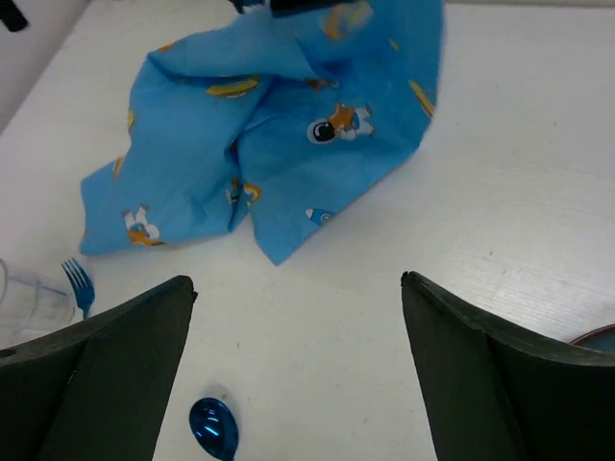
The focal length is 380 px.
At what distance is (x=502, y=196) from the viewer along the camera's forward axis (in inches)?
13.39

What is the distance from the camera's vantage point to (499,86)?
1.247 ft

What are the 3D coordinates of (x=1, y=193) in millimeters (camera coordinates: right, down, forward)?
(-433, -56, 527)

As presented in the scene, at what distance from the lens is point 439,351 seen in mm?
106

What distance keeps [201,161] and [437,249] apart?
0.246 metres

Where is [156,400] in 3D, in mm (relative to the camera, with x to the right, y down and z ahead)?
(-46, 50, 113)

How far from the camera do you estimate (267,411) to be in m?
0.328

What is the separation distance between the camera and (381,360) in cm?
31.9

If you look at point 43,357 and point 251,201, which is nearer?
point 43,357

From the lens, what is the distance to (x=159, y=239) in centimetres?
39.7

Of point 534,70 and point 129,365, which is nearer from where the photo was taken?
point 129,365

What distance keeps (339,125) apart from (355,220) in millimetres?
97

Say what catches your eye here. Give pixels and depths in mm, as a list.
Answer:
- cup (24, 299): 365 mm

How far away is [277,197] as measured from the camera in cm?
38.5

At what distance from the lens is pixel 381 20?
0.258 metres

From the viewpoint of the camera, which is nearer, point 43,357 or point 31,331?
point 43,357

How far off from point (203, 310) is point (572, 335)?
0.321 m

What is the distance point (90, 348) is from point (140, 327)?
23 millimetres
